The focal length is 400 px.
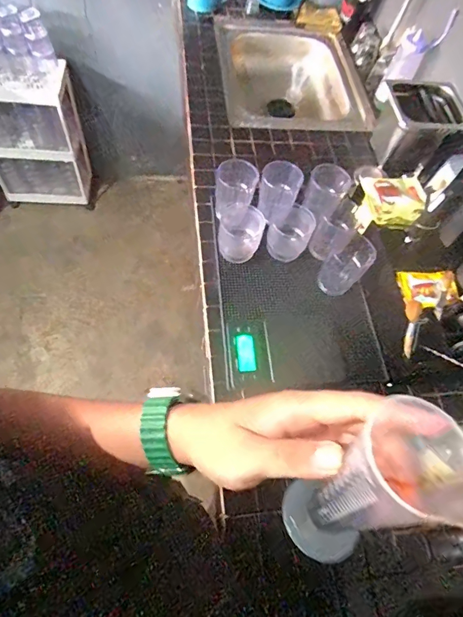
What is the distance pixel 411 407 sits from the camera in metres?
0.21

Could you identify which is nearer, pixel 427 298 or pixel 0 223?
pixel 427 298

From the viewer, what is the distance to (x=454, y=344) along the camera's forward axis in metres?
0.69

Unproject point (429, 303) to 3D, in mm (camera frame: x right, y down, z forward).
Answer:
(342, -9, 691)

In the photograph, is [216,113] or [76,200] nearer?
[216,113]

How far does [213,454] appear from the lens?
0.810 ft

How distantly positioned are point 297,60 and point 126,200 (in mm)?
1070

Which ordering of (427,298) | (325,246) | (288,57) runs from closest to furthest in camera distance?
(427,298), (325,246), (288,57)

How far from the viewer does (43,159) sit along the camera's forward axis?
5.736 ft

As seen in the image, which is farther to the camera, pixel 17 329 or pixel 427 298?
pixel 17 329

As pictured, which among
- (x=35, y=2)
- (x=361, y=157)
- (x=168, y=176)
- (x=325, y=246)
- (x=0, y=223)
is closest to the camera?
(x=325, y=246)

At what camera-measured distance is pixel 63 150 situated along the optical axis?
1.71 meters

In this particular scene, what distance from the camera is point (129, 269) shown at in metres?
1.81

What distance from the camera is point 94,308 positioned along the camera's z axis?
67.56 inches

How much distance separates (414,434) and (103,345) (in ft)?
5.27

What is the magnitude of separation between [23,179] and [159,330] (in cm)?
93.8

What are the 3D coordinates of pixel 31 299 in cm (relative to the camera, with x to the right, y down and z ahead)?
(-86.5, -4.0, 173.0)

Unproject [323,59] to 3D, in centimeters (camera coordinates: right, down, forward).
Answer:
(30.3, -81.7, 131.5)

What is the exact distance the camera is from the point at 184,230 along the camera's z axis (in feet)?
6.30

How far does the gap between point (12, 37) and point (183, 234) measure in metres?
0.96

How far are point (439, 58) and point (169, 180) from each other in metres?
1.39

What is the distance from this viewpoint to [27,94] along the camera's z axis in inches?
60.57

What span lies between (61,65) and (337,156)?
1.16 m
